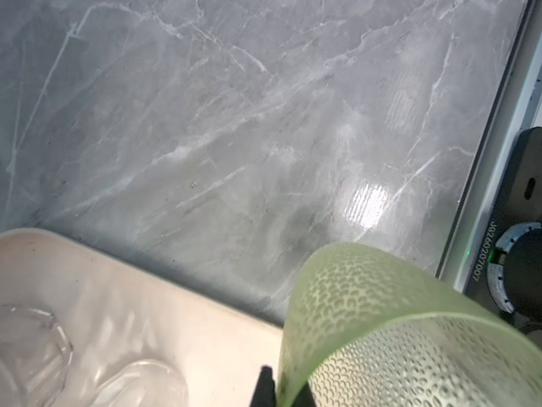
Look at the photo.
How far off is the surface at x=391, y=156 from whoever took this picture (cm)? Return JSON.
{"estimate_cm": 22.1}
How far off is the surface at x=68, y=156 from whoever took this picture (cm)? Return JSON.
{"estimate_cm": 20.3}
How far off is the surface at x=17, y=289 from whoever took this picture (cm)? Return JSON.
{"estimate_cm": 19.7}
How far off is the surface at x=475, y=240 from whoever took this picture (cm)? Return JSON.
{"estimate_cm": 22.4}
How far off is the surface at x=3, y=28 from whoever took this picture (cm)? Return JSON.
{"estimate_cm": 20.2}
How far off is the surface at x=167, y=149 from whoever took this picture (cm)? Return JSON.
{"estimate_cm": 20.8}
